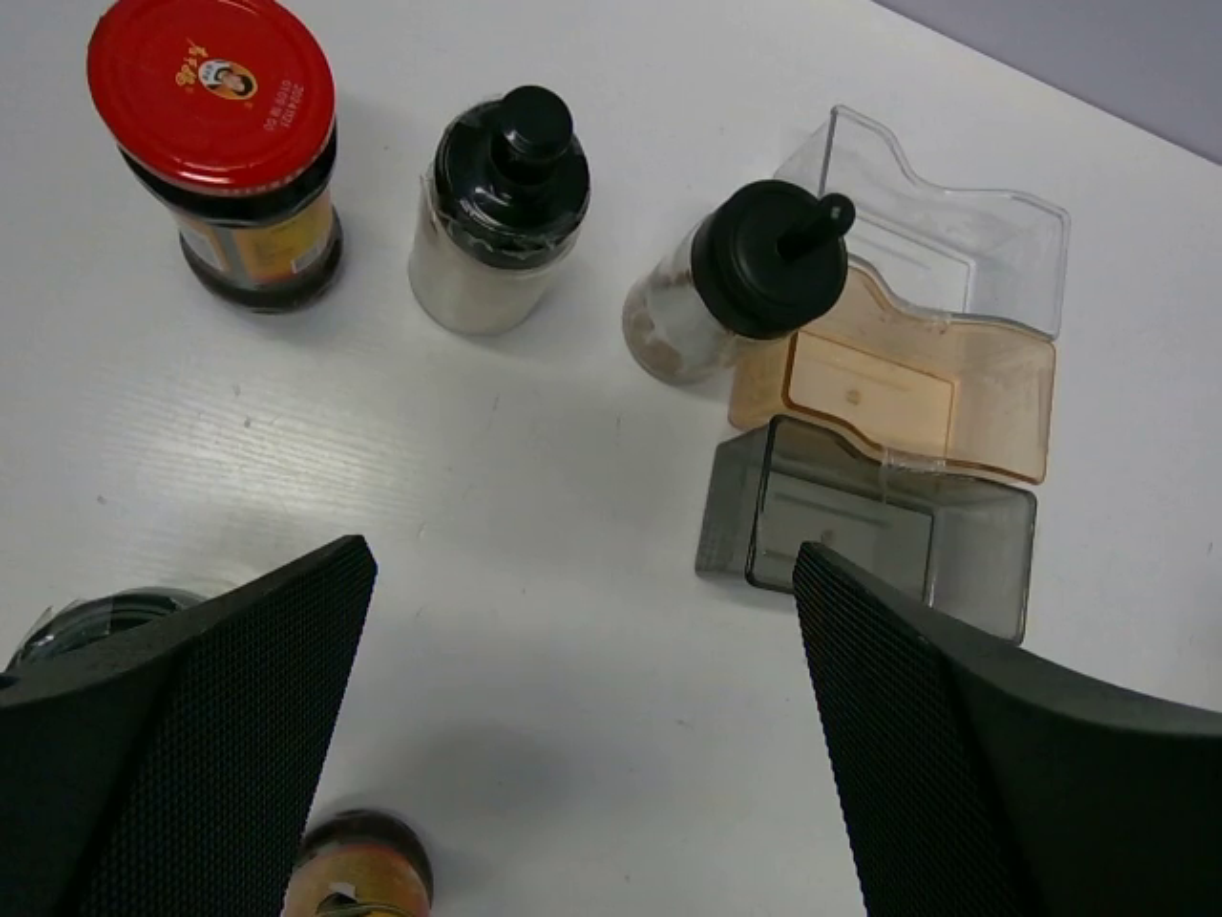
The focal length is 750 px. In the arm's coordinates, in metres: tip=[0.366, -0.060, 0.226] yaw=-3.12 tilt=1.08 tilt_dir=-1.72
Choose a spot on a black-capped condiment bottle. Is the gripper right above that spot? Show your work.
Black-capped condiment bottle: at (506, 180)
Spot straight below the gripper: (456, 573)
Error right in the image ~ -0.003 m
Error up in the image ~ 0.129 m
Image right, in the arm's axes = (cos(yaw), sin(yaw)) = (cos(-3.12), sin(-3.12)) = (-1.000, -0.022)
Image up, in the arm's axes = (-sin(yaw), cos(yaw)) = (0.022, -1.000)
Move = error right * image right + error up * image up = -0.003 * (-1.000, -0.022) + 0.129 * (0.022, -1.000) = (0.006, -0.129) m
New position = tip + move = (0.366, -0.060) + (0.006, -0.129) = (0.372, -0.189) m
Distance to move = sqrt(0.006**2 + (-0.129)**2) = 0.129 m
Lined up (within 0.02 m)? 0.129 >= 0.02, so no
